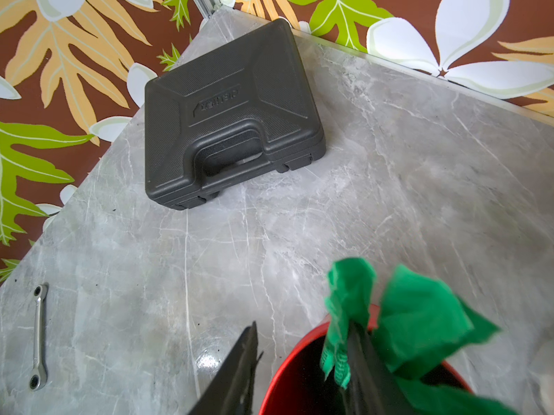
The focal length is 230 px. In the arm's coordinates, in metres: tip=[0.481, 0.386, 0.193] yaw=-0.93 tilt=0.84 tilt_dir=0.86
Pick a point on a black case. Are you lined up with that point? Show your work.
Black case: pixel (233, 124)
Going straight down, the gripper lands at: (334, 314)
Error right in the image ~ -0.105 m
Error up in the image ~ 0.197 m
Image right, in the arm's axes = (cos(yaw), sin(yaw)) = (cos(-0.93), sin(-0.93)) = (0.598, -0.802)
Image up, in the arm's axes = (-sin(yaw), cos(yaw)) = (0.802, 0.598)
Move = error right * image right + error up * image up = -0.105 * (0.598, -0.802) + 0.197 * (0.802, 0.598) = (0.095, 0.202) m
Goal = tip + move = (0.481, 0.386) + (0.095, 0.202) = (0.576, 0.588) m
Distance to move = sqrt(0.095**2 + 0.202**2) = 0.223 m
Lined up (within 0.02 m)? 0.223 >= 0.02, so no
